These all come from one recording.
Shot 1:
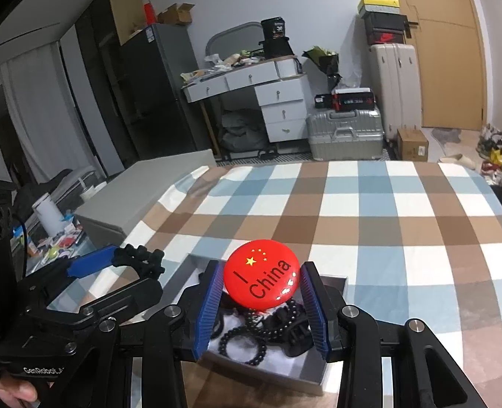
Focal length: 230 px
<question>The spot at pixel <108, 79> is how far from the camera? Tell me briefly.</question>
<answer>Maybe 1.896 metres.</answer>
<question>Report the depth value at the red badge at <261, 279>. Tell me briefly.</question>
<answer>Roughly 0.114 metres from the viewpoint.</answer>
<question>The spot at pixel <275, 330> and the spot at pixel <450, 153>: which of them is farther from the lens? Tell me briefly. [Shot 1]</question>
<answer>The spot at pixel <450, 153>, I'd say.</answer>
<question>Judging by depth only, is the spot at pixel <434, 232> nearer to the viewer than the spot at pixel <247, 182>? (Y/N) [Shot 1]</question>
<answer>Y</answer>
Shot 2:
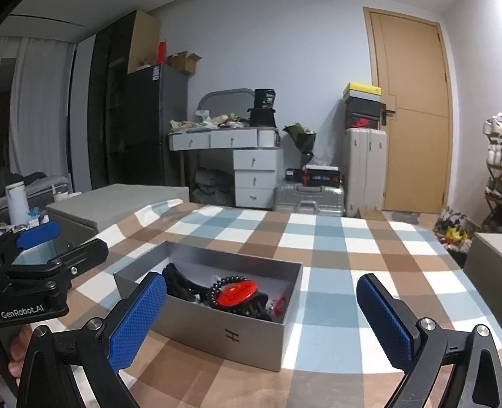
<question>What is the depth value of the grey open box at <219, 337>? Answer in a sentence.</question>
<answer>The camera is 0.168 metres from the grey open box at <219, 337>.</answer>
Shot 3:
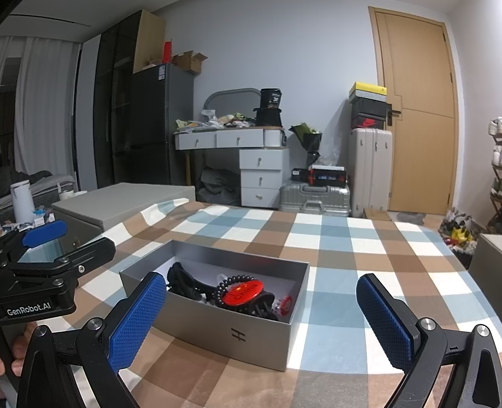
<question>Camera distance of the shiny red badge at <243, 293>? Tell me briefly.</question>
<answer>Around 0.209 metres.</answer>
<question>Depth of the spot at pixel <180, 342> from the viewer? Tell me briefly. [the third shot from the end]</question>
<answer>0.064 metres.</answer>
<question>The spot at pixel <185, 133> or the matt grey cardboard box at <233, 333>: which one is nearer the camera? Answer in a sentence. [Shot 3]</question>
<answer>That's the matt grey cardboard box at <233, 333>.</answer>
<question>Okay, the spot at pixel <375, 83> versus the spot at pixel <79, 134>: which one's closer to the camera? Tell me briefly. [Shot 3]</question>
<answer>Closer: the spot at pixel <375, 83></answer>
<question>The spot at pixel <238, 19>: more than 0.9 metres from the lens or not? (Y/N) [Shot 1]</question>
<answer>Y</answer>
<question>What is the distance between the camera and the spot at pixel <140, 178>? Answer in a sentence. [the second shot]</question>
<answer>It's 2.092 metres away.</answer>
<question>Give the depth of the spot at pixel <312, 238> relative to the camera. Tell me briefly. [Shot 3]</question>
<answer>0.440 metres.</answer>
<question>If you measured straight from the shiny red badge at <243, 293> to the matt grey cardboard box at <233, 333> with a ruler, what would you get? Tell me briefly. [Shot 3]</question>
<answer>About 0.049 metres.</answer>
